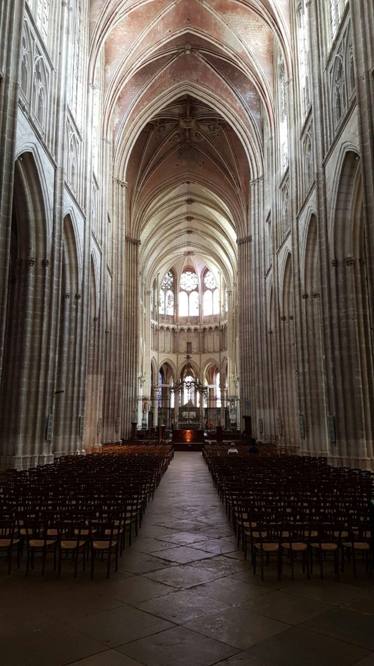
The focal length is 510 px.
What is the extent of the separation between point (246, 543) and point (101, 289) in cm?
2172

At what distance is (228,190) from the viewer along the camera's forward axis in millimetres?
46562

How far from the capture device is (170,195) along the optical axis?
51.1 m

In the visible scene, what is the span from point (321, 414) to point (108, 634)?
56.2ft

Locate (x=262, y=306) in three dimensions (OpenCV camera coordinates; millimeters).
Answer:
(5035, -1796, 33906)

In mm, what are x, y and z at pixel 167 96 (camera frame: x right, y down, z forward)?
(-1414, -16712, 35969)

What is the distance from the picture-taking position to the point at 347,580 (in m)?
6.26

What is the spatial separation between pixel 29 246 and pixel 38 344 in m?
3.22

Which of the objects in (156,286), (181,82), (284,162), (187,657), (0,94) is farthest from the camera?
(156,286)

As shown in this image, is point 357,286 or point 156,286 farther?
point 156,286

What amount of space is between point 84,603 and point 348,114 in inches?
582

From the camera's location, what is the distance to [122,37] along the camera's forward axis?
30094mm

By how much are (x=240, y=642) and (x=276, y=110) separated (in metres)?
29.6

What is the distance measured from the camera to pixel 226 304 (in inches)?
2645

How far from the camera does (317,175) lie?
1828 cm

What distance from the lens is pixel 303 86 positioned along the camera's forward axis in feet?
74.2

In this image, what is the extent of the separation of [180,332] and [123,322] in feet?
106

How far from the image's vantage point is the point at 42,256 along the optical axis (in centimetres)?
1684

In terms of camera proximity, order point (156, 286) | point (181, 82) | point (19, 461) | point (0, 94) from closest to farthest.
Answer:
point (0, 94) < point (19, 461) < point (181, 82) < point (156, 286)

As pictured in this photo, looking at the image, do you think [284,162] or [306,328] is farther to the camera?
[284,162]

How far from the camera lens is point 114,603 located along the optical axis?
5.39 metres

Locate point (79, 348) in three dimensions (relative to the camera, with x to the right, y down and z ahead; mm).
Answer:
(-4720, 669, 22281)
